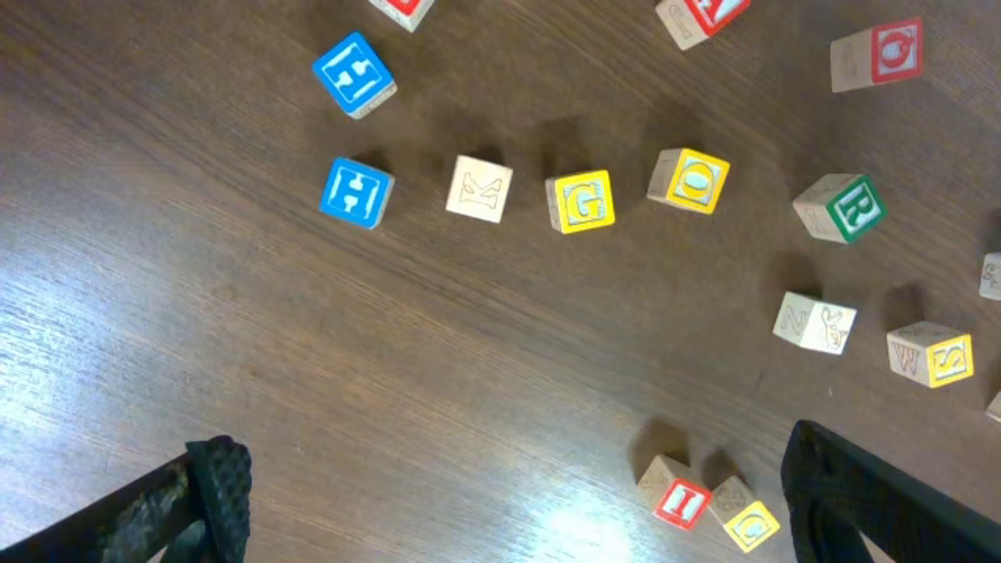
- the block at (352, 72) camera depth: 25.6 cm
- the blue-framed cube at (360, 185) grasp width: 3.2 cm
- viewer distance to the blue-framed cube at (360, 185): 26.8 cm
